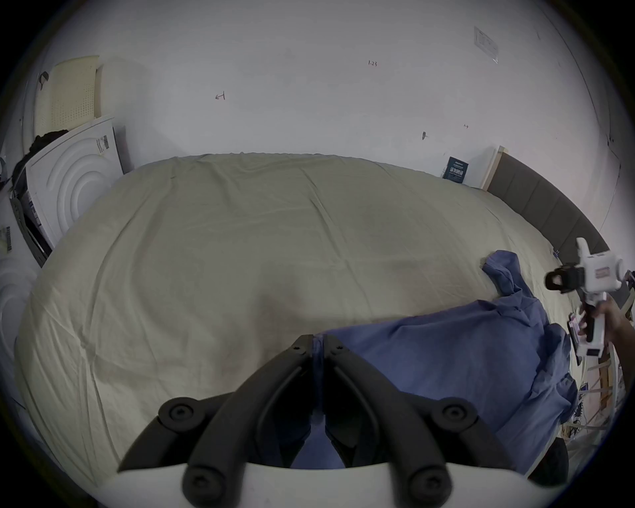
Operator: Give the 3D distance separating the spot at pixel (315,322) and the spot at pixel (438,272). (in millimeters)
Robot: About 221 mm.
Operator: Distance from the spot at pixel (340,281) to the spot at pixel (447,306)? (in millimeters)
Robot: About 165 mm.
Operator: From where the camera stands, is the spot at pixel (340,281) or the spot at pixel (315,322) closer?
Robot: The spot at pixel (315,322).
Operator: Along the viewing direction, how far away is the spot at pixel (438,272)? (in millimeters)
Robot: About 272 mm.
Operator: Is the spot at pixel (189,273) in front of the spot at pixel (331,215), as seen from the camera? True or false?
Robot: True.
